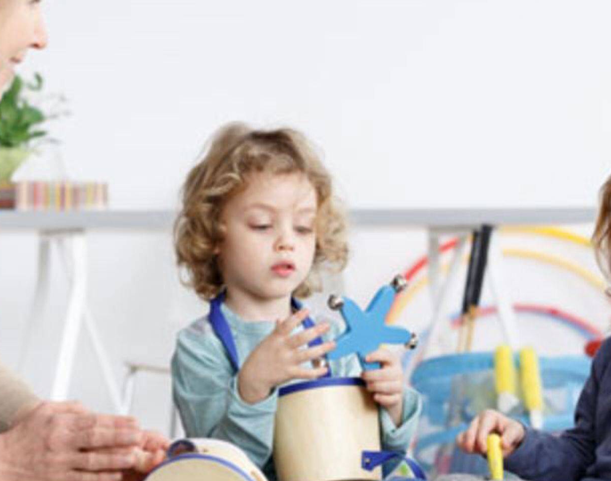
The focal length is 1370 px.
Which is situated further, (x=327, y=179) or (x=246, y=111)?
(x=246, y=111)

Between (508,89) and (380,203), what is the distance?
0.58 metres

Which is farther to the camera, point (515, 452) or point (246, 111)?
point (246, 111)

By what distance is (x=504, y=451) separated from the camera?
1.73 m

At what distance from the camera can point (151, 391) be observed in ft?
15.6

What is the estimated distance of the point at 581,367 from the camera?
2.71 meters

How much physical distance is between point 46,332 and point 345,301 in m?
3.14

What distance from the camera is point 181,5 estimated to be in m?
4.69

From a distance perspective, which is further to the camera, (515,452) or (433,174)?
(433,174)

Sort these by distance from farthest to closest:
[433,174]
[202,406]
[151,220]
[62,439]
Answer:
[433,174]
[151,220]
[202,406]
[62,439]

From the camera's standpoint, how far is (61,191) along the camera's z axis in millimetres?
3516

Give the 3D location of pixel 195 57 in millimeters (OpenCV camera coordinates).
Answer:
(-378, -629, 4688)

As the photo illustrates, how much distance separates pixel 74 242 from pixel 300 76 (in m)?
1.25

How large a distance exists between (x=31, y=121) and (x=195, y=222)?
1798 millimetres

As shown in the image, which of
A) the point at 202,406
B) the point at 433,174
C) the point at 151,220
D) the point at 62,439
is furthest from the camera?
the point at 433,174

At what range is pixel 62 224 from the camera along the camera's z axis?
11.0 ft

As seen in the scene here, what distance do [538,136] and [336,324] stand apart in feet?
9.34

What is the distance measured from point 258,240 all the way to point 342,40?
283 cm

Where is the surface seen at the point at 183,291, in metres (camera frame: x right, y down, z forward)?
(-0.32, 0.14, 3.61)

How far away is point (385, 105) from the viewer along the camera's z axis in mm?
4650

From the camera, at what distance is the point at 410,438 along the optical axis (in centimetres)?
179

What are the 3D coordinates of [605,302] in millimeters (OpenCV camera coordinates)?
(1024, 210, 4687)

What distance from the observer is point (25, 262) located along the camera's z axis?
15.5 feet
